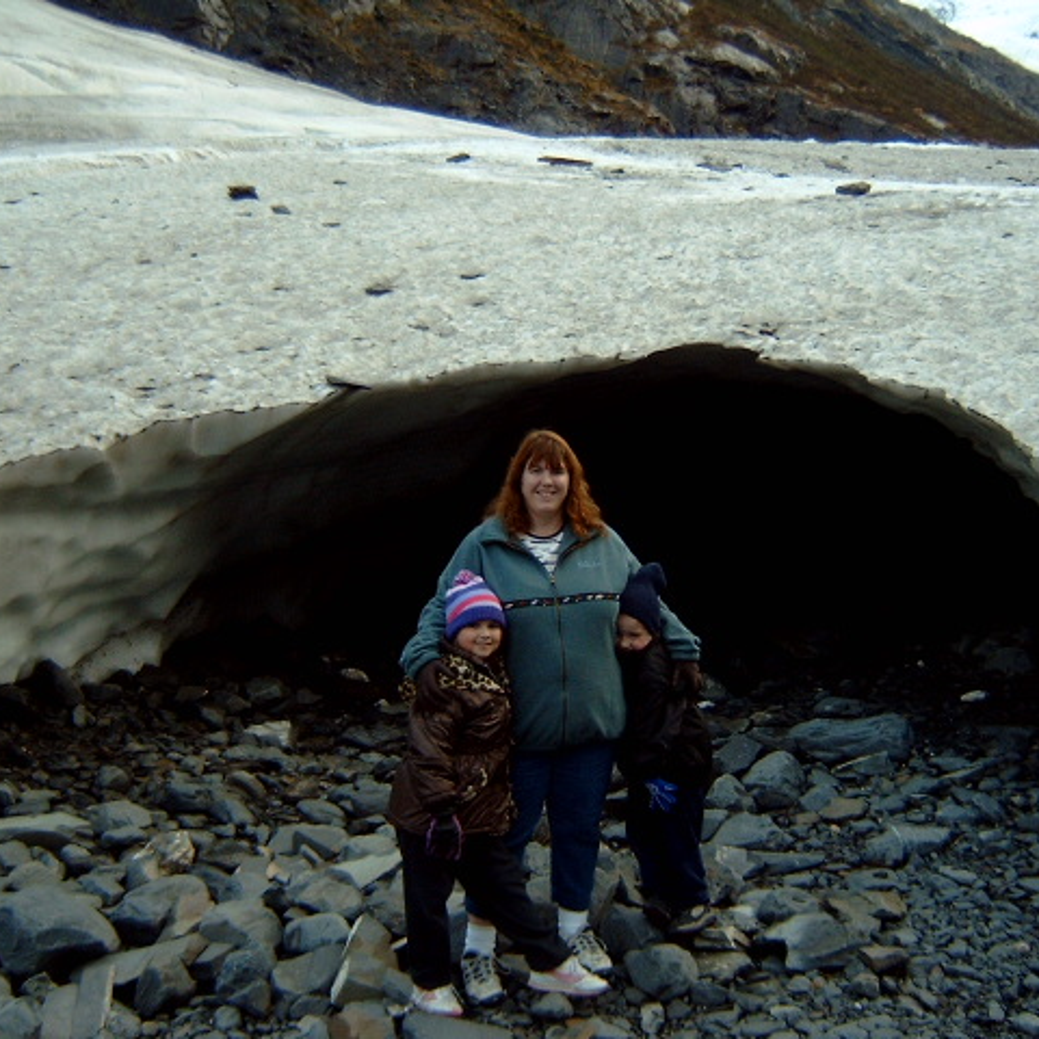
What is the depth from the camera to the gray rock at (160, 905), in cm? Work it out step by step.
Edges: (114, 928), (208, 889)
Real size parallel to the image plane ≈ 25.1 cm
Size in the image = √((208 − 114)² + (928 − 889)²) = 102 px
Focal length ≈ 1300 px
Distance = focal length × real size ÷ size in the image = 1300 × 25.1 ÷ 102 = 319.9 cm
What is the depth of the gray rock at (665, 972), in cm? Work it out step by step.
Edges: (625, 972), (699, 972)
Real size parallel to the image plane ≈ 17.1 cm
Size in the image = 699 − 625 = 74 px
Distance = focal length × real size ÷ size in the image = 1300 × 17.1 ÷ 74 = 300.4 cm
